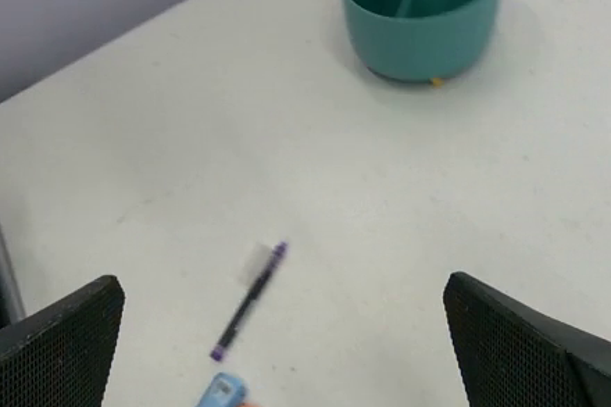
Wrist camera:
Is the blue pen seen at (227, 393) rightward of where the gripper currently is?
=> no
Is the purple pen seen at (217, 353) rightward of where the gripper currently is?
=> no
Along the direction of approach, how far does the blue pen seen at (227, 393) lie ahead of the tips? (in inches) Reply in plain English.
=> The forward distance from the fingertips along the gripper's axis to the blue pen seen at (227, 393) is 3 inches.
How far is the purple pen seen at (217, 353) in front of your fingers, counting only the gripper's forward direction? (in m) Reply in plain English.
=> Along the tool axis, the purple pen seen at (217, 353) sits beyond the tool tip by 0.11 metres.
